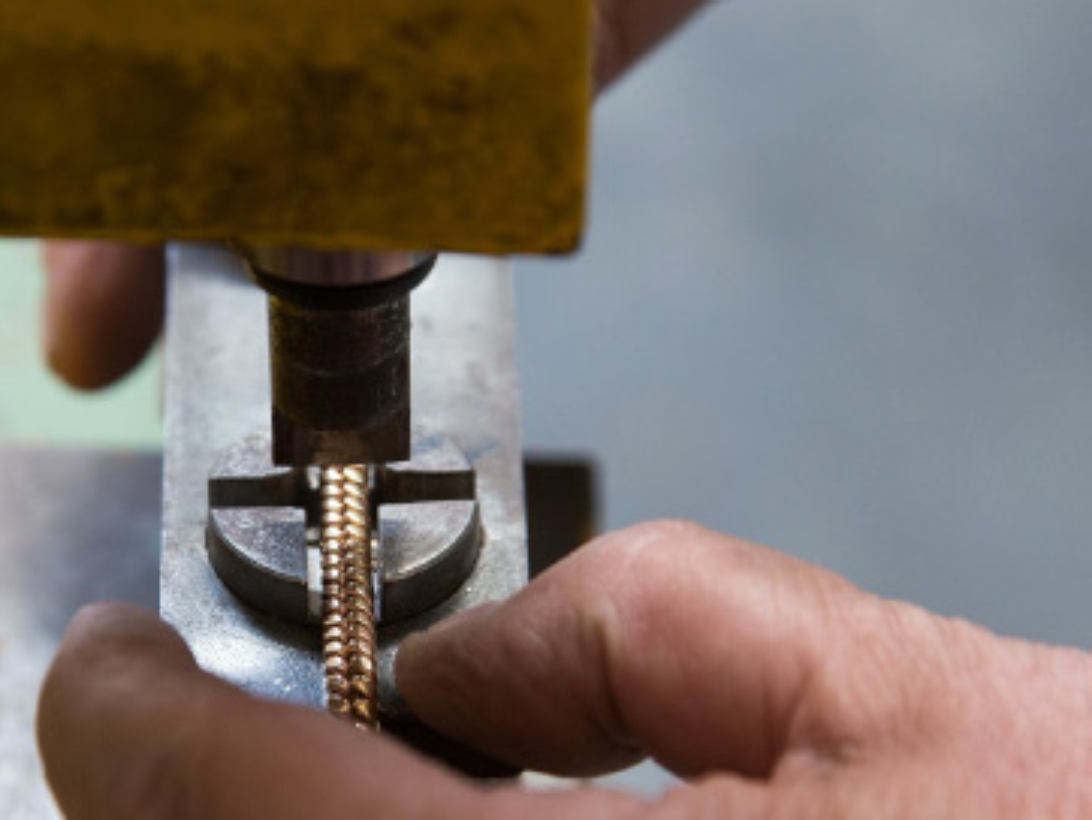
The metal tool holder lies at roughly 336 millimetres from the camera.
